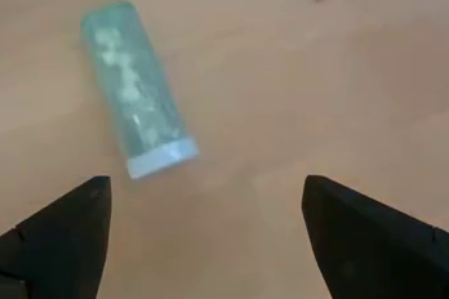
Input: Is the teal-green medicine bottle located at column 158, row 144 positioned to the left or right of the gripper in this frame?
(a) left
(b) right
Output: a
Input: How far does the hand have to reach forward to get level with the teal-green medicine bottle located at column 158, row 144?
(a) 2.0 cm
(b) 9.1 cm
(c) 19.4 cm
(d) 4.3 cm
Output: d
